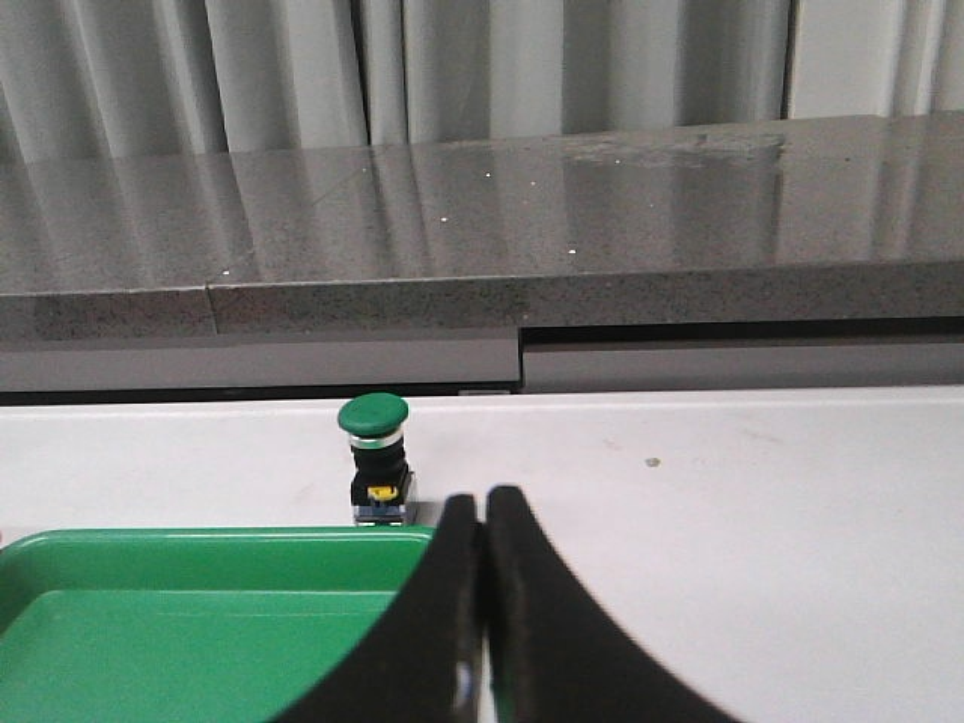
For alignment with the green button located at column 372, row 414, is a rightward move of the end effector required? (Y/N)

N.

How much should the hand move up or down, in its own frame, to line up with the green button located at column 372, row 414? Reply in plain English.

For the arm to point straight at the green button located at column 372, row 414, its up/down shift in the gripper frame is 4.1 inches down.

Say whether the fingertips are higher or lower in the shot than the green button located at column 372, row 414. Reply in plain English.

In the shot, the fingertips appear lower than the green button located at column 372, row 414.

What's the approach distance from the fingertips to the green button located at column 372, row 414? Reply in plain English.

The forward offset of the green button located at column 372, row 414 from the gripper's fingertips along the gripper's pointing direction is 10.2 inches.

